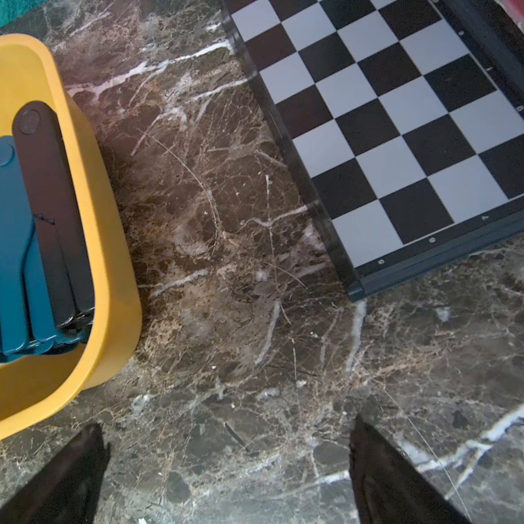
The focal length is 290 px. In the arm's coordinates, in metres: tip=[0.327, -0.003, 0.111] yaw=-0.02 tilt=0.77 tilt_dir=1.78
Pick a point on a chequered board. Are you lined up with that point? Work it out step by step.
Chequered board: at (422, 153)
Going straight down, the gripper lands at: (259, 399)
Gap right in the picture ≈ 0.099 m
Gap up in the picture ≈ 0.127 m
Picture right, in the arm's axes = (cos(yaw), sin(yaw)) = (cos(-0.02), sin(-0.02)) = (1.000, -0.020)
Picture up, in the arm's axes = (-sin(yaw), cos(yaw)) = (0.020, 1.000)
Move = gap right · picture right + gap up · picture up = 0.099 · (1.000, -0.020) + 0.127 · (0.020, 1.000) = (0.102, 0.125) m
New position = tip + move = (0.327, -0.003) + (0.102, 0.125) = (0.429, 0.122) m
Distance to move = √(0.102² + 0.125²) = 0.161 m
Lined up (within 0.02 m)? 0.161 ≥ 0.02, so no
